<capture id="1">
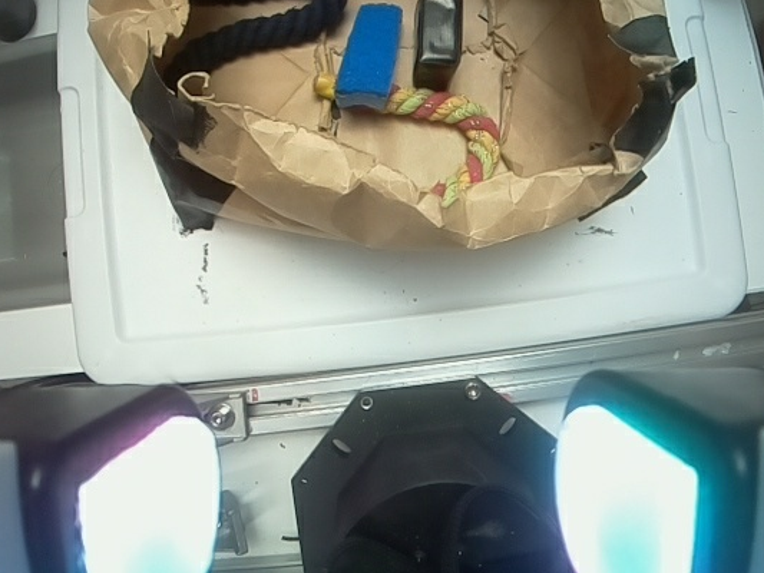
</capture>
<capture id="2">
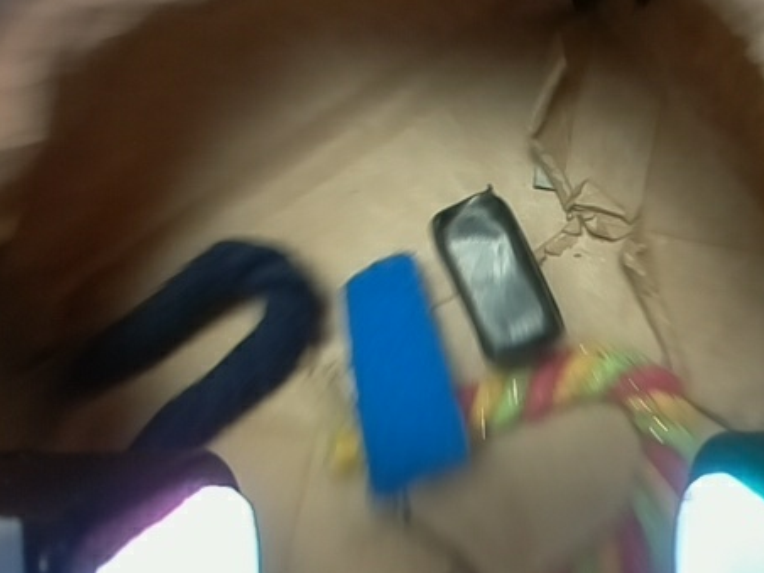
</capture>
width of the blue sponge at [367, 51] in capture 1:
3 cm
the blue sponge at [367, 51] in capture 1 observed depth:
26 cm
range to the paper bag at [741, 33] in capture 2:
10 cm
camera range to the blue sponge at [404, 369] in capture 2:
16 cm
